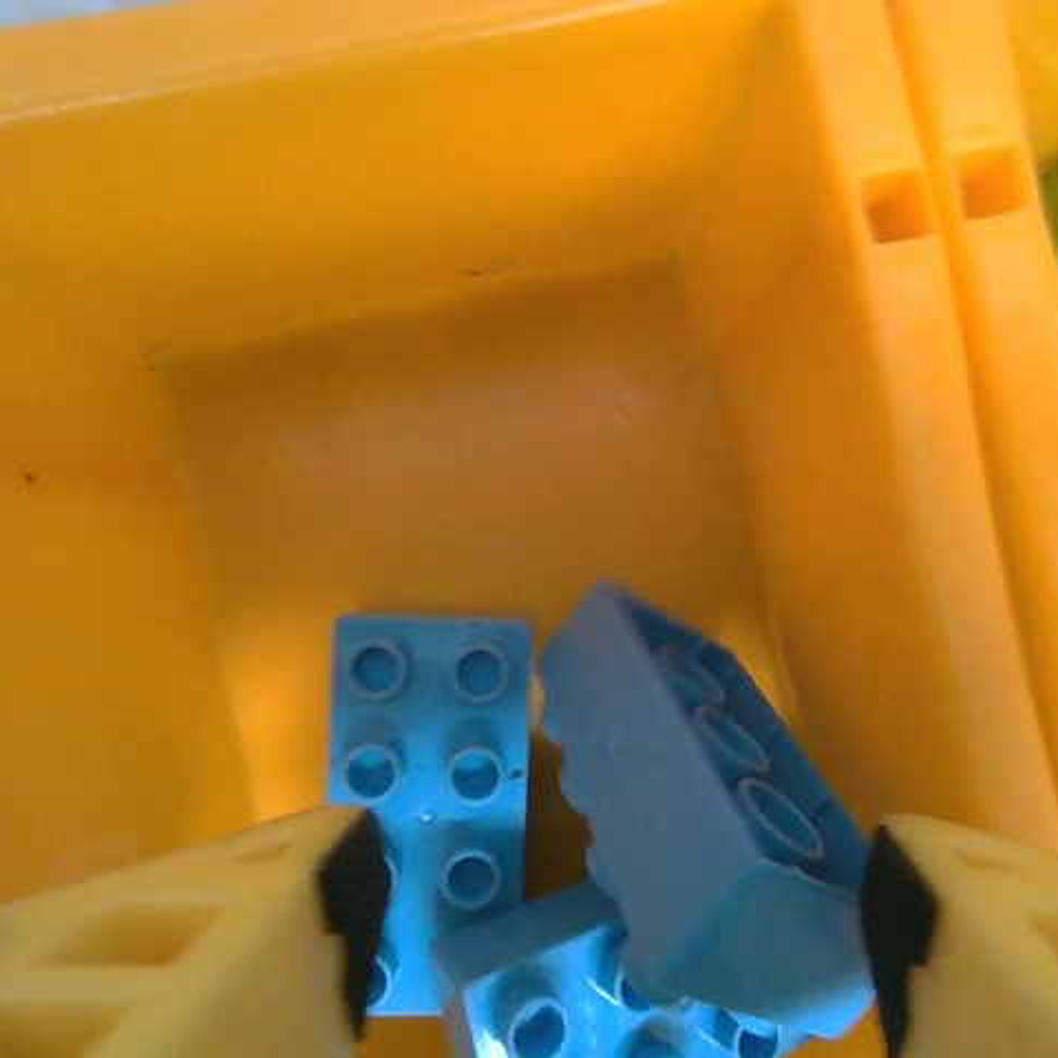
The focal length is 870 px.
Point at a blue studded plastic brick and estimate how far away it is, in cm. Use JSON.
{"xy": [427, 690], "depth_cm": 13.7}
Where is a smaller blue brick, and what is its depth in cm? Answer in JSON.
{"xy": [535, 977], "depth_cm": 11.7}
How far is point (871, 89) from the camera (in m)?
0.092
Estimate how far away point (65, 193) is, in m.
0.100
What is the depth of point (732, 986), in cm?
9.4
